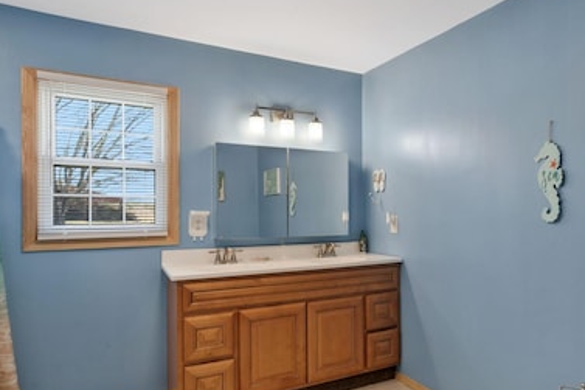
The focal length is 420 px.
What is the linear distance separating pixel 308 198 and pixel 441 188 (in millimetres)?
1107

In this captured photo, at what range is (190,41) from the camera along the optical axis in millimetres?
3111

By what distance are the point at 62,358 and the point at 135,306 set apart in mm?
473

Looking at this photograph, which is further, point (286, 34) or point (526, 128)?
point (286, 34)

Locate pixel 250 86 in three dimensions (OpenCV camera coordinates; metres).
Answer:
(-0.28, -0.80, 3.27)

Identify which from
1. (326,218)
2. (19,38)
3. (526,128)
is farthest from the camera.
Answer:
(326,218)

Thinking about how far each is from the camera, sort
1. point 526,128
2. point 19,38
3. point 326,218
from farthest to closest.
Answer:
point 326,218 → point 19,38 → point 526,128

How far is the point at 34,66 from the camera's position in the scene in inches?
110

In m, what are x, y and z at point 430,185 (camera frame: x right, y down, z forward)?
(0.96, -0.06, 2.80)

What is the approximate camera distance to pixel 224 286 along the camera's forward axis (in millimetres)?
2601

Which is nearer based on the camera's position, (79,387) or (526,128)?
(526,128)

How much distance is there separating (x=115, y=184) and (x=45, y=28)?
972 mm

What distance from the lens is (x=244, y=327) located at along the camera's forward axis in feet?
8.66

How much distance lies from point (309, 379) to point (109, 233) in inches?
63.0

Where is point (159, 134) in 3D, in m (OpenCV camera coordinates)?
(-0.87, -0.40, 3.06)

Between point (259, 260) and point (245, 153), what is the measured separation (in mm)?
801

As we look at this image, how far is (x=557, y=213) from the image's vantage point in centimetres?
188

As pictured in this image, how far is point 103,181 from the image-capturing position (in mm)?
2939

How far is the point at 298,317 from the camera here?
2.78 meters

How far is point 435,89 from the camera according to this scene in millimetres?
2772

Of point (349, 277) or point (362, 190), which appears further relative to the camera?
point (362, 190)

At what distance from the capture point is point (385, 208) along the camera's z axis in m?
3.31

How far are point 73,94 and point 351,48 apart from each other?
6.00 feet
